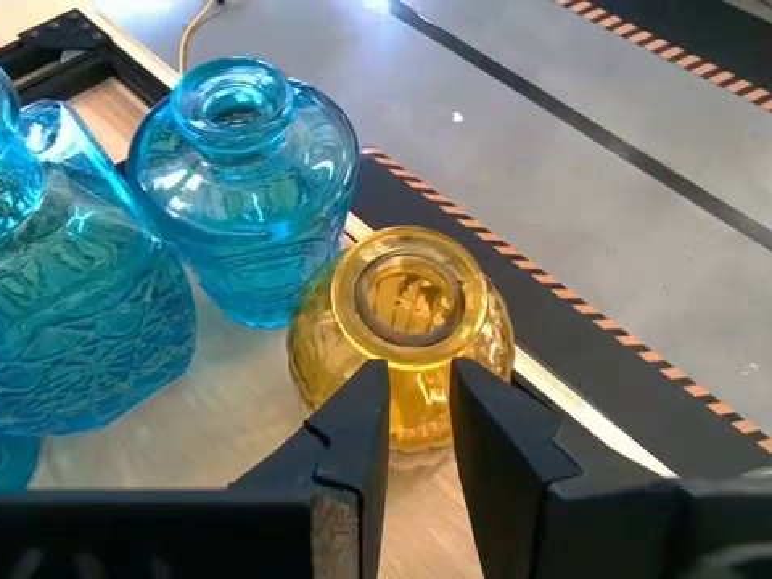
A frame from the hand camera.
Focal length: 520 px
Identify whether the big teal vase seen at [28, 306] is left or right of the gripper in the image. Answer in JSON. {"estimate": "left"}
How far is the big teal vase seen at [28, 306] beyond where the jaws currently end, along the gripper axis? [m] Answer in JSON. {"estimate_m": 0.012}
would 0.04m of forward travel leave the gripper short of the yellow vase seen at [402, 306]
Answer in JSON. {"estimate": false}
